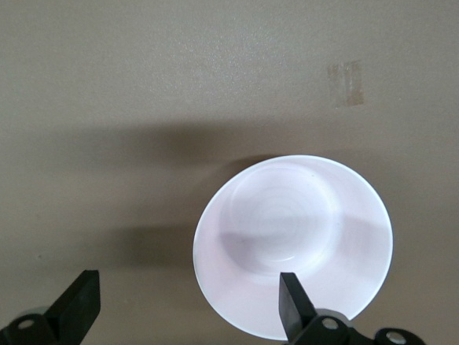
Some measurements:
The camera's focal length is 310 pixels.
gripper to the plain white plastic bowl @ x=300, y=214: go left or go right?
Right for the plain white plastic bowl @ x=300, y=214.
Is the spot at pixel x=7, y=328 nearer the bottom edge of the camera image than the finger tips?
Yes.
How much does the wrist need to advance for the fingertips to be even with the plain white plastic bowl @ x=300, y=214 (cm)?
About 5.7 cm, forward only.
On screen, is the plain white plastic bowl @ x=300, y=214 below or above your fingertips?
The plain white plastic bowl @ x=300, y=214 appears above the fingertips in the photo.
